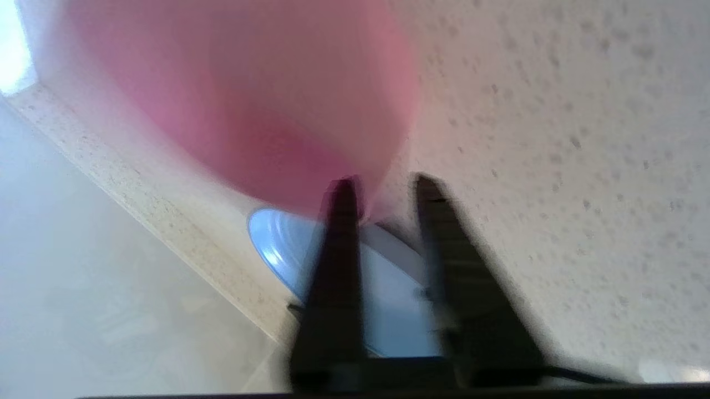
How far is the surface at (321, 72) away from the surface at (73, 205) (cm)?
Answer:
47.6
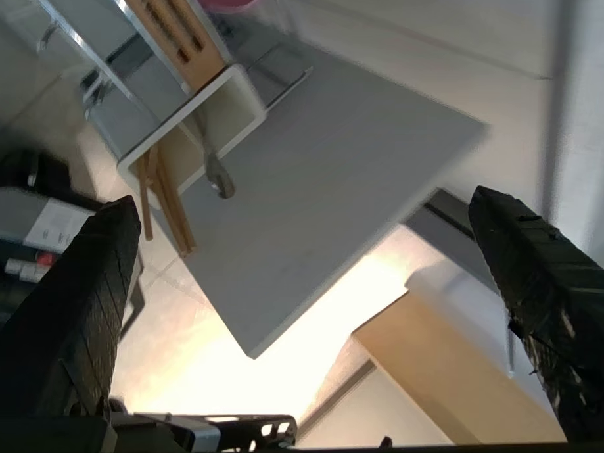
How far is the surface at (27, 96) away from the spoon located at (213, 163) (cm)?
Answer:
58.0
